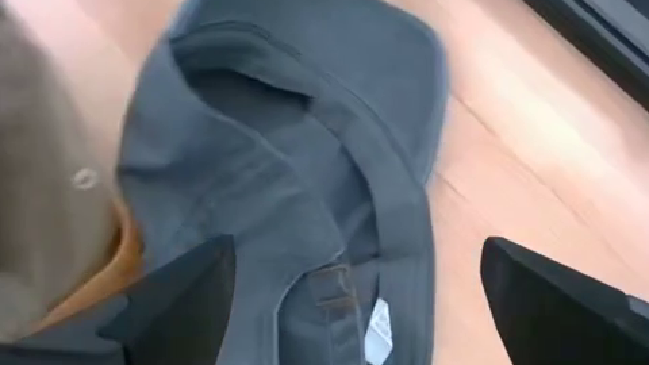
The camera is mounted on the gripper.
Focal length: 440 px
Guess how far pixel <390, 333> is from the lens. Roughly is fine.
It's about 23 centimeters away.
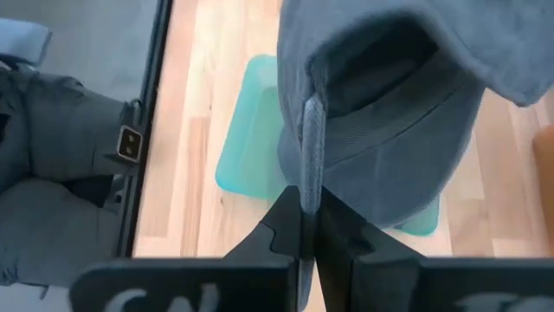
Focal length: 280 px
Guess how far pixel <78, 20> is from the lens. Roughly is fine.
It's about 170 centimeters away.
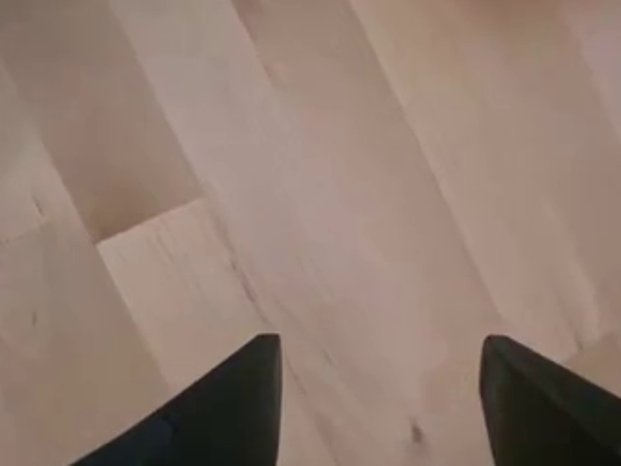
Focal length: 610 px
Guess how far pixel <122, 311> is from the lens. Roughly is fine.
It's about 24 centimeters away.
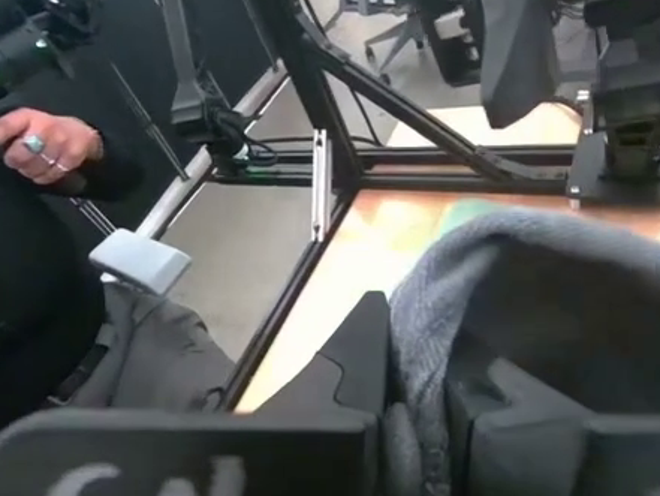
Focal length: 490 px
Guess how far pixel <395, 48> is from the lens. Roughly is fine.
It's about 262 centimeters away.
